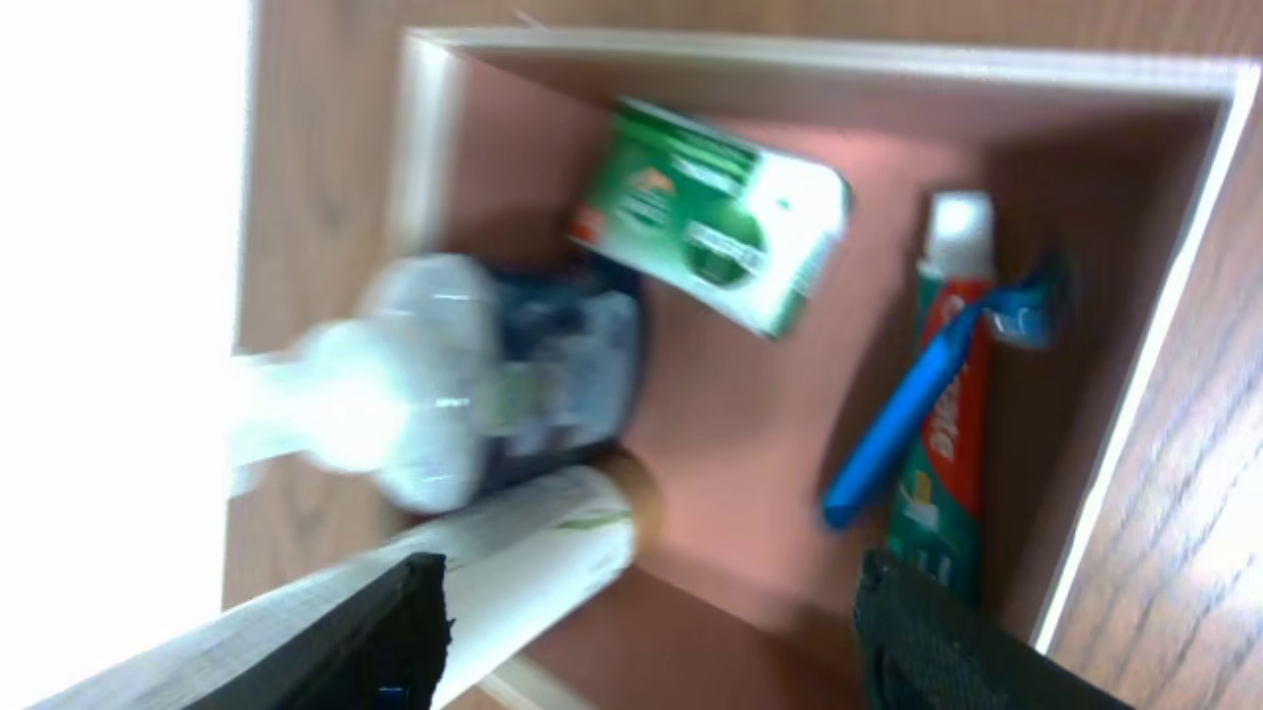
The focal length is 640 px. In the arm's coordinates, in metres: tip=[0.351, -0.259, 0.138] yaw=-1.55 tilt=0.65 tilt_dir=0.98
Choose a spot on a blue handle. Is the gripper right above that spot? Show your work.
Blue handle: pixel (883, 444)
Where the gripper would land: (858, 421)
Offset right in the picture ≈ 0.010 m
Offset up in the picture ≈ -0.005 m
Picture right, in the arm's axes = (cos(yaw), sin(yaw)) = (cos(-1.55), sin(-1.55)) = (0.021, -1.000)
Picture up, in the arm's axes = (-sin(yaw), cos(yaw)) = (1.000, 0.021)
Move = offset right * picture right + offset up * picture up = 0.010 * (0.021, -1.000) + (-0.005) * (1.000, 0.021) = (-0.005, -0.010) m
New position = tip + move = (0.351, -0.259) + (-0.005, -0.010) = (0.346, -0.269) m
Length of the move = sqrt((-0.005)^2 + (-0.010)^2) = 0.011 m
Lined up (within 0.02 m)? 0.011 < 0.02, so yes
